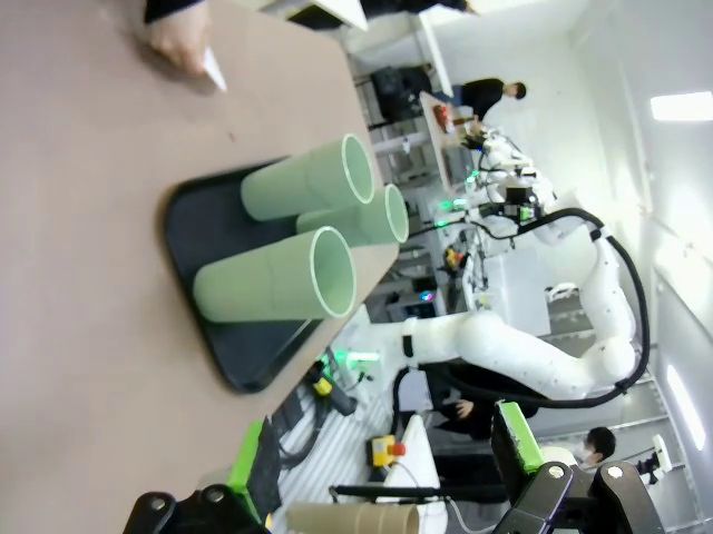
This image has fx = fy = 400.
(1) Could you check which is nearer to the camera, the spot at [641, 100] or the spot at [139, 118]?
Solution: spot at [139, 118]
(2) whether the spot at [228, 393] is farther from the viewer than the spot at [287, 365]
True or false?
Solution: False.
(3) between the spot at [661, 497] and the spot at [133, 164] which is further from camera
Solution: spot at [661, 497]
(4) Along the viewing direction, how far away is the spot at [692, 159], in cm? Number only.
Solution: 223.6
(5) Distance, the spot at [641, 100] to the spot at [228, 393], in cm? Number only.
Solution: 406.1
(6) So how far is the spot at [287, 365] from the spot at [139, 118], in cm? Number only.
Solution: 37.3
